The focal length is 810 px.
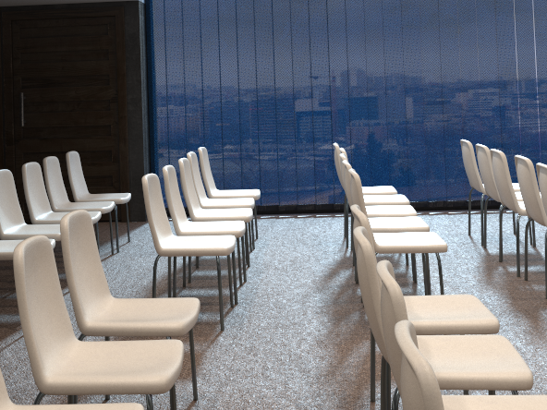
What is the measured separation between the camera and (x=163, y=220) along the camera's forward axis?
5.29m

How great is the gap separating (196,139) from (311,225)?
1706 millimetres

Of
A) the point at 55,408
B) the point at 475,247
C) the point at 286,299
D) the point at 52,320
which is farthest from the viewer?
the point at 475,247

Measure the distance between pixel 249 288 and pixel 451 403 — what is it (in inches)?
137

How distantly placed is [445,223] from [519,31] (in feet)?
7.57

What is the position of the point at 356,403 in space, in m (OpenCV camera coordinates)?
(0.36, 0.86, 3.82)

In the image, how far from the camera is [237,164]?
9.18 metres

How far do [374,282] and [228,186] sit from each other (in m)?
6.54

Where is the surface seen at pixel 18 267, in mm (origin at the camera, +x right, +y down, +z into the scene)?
(-853, 206, 2746)

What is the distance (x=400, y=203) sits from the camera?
21.8 feet

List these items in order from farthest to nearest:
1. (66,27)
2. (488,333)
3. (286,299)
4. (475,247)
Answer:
1. (66,27)
2. (475,247)
3. (286,299)
4. (488,333)

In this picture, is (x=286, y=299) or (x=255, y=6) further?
(x=255, y=6)

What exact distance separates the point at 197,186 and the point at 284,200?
2.30 metres

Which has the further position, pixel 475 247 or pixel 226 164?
pixel 226 164

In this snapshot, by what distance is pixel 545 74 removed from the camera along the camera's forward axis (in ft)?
29.2

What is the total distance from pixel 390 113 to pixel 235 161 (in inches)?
71.4

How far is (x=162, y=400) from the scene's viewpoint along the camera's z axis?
153 inches

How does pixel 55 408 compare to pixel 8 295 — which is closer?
pixel 55 408

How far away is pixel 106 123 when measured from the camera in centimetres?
896

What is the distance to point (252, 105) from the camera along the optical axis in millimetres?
9078

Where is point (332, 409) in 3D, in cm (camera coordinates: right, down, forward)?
(25, 87, 375)

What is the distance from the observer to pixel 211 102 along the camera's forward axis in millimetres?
9080

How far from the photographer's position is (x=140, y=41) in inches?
348
